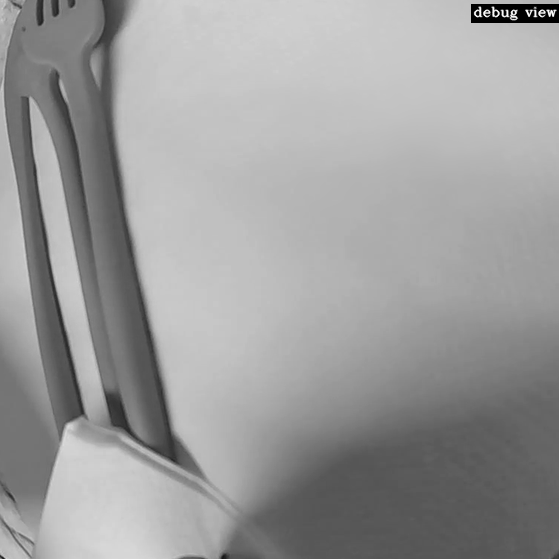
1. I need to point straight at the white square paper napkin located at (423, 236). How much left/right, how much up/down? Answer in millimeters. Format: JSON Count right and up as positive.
{"right_mm": 26, "up_mm": 61}
